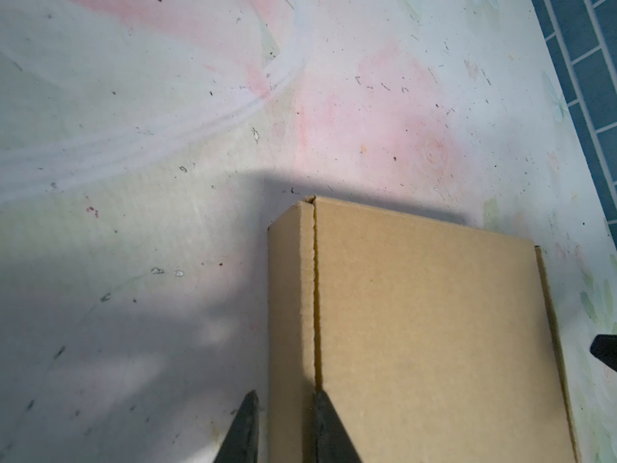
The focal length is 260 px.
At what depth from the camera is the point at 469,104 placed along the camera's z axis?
316 millimetres

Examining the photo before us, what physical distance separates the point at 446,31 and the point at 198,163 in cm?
33.3

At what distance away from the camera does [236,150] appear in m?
0.147

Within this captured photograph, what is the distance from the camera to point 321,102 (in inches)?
7.58

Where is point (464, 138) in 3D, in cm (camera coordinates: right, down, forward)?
(15.8, -8.7, 29.3)

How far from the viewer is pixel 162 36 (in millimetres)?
140

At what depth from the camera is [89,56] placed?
0.386 feet

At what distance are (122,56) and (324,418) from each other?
0.562 feet

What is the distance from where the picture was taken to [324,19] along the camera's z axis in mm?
216

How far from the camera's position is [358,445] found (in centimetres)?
9.7

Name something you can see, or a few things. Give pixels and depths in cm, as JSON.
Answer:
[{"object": "paper box", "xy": [427, 333], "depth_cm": 13.3}]

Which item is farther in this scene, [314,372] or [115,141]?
[115,141]

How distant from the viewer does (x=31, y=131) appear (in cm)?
9.9

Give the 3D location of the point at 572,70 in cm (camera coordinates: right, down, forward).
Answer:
(48.5, -27.6, 56.5)

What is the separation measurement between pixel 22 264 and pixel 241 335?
9.0cm

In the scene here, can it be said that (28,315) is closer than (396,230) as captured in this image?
Yes

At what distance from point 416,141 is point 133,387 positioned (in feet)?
0.845

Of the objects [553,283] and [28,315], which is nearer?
[28,315]
